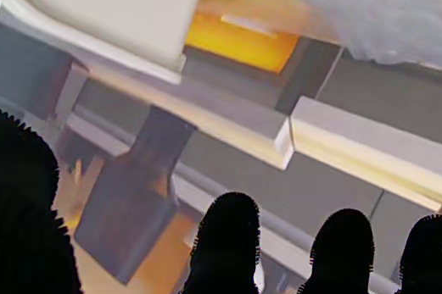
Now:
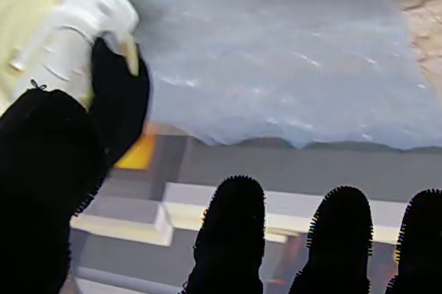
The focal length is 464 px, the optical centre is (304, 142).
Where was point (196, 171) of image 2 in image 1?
[336, 90]
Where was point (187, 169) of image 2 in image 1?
[328, 86]
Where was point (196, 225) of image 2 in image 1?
[324, 156]
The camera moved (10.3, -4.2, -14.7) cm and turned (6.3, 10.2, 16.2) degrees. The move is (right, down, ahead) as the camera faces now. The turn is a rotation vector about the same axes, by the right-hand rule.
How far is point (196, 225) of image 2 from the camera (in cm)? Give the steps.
Match in image 1: (324, 156)
Lens distortion: small
Without the rotation = (324, 156) rotated by (-6.3, -10.2, -16.2) degrees = (252, 213)
Disparity in x = 252 − 196 = 56 px
Pixels from centre = 252 − 304 = -52 px
Depth = (focal length × move right − pixels from centre × move ahead) / disparity = (464 × 10.3 − (-52) × (-14.7)) / 56 = (4779.2 − 764.4) / 56 = 4014.8 / 56 = 71.7 cm
